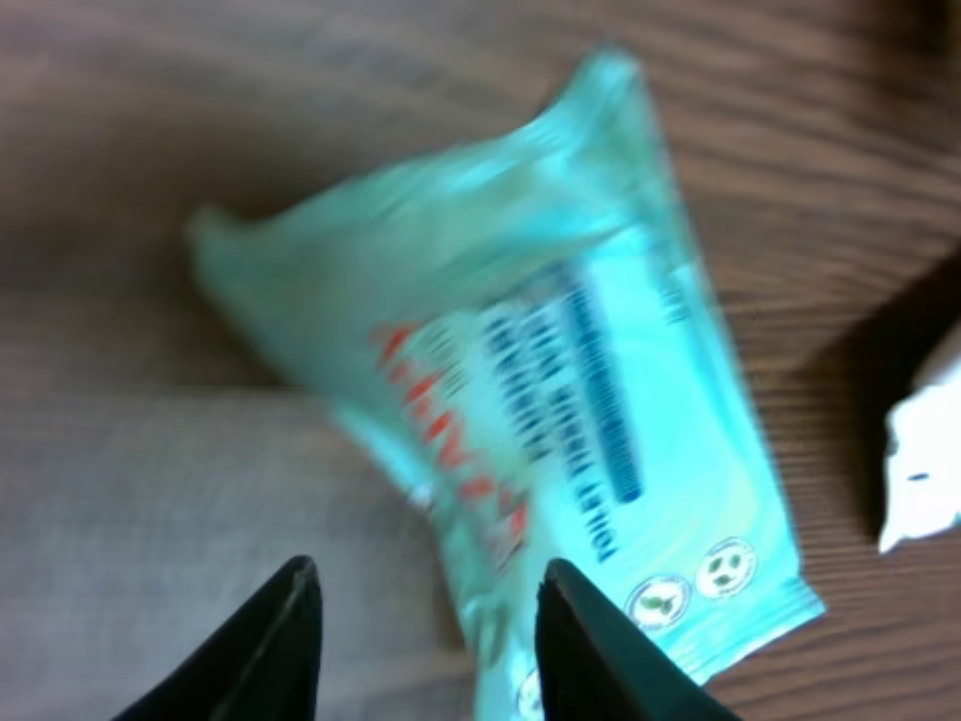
offset from gripper axis to the mint-green plastic packet - right: 0.3 inches, up: 1.5 inches
the mint-green plastic packet distance along gripper axis - 1.1 inches
